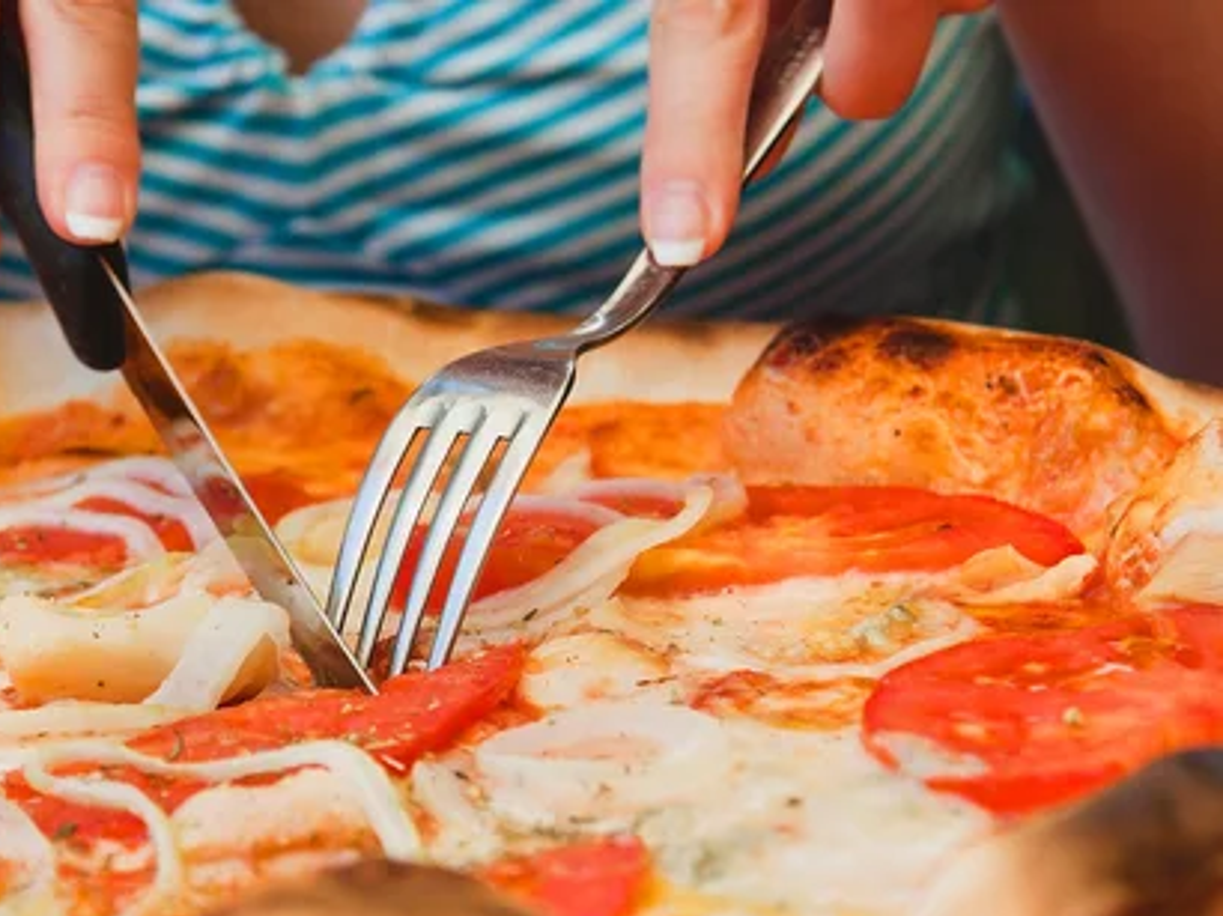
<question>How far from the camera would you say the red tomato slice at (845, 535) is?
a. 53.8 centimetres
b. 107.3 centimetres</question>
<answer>a</answer>
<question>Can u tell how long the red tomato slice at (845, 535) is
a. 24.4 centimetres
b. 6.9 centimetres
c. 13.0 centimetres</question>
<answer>b</answer>
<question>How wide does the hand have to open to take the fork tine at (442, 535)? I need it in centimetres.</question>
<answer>0.4 centimetres.</answer>
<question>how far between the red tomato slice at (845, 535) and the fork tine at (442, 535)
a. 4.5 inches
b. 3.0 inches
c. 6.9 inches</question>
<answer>b</answer>
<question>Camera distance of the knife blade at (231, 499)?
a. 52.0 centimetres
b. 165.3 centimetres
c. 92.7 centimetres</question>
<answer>a</answer>
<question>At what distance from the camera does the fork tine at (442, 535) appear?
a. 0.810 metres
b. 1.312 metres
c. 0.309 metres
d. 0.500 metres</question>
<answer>d</answer>
